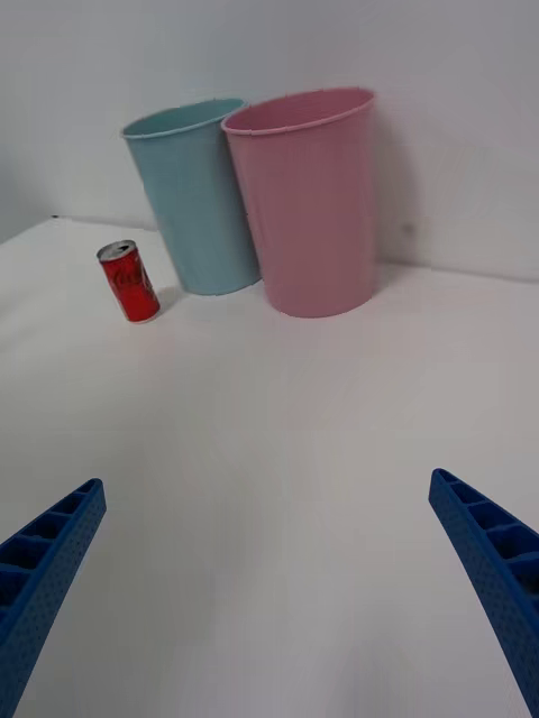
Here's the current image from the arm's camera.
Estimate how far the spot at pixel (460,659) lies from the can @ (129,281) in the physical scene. 51.4 cm.
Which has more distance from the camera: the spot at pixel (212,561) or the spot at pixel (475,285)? The spot at pixel (475,285).
